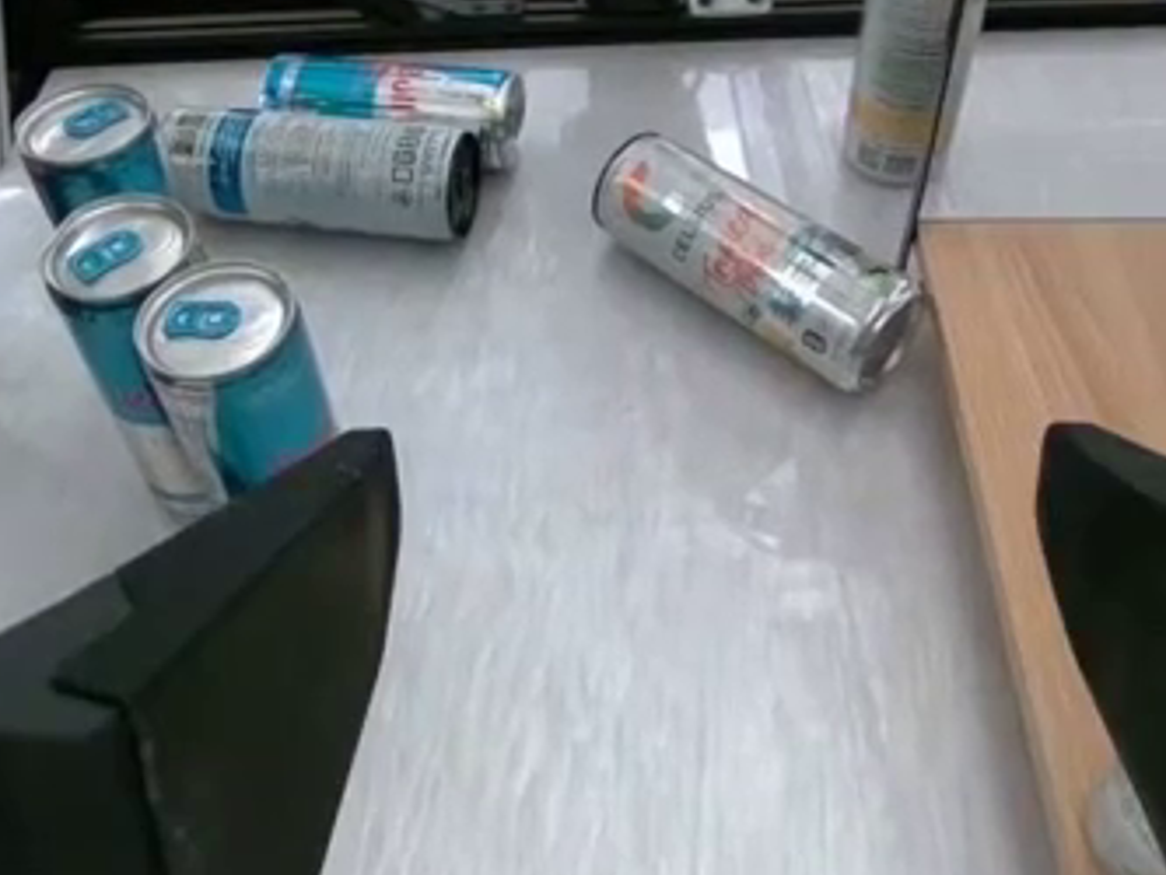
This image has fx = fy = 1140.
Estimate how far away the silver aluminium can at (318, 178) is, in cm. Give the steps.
Real span ≈ 5.5 cm
Endpoints: (315, 227), (324, 115)
Span in pixels = √((324 - 315)² + (227 - 115)²) = 112 px
Distance from the camera = focal length × real span / span in pixels = 1140 × 5.5 / 112 = 56.0 cm
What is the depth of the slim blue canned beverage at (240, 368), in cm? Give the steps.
Real span ≈ 4.8 cm
Endpoints: (167, 405), (305, 336)
Span in pixels = √((305 - 167)² + (405 - 336)²) = 154 px
Distance from the camera = focal length × real span / span in pixels = 1140 × 4.8 / 154 = 35.5 cm
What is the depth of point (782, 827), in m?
0.384
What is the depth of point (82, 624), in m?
0.069
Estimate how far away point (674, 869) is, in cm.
37.6
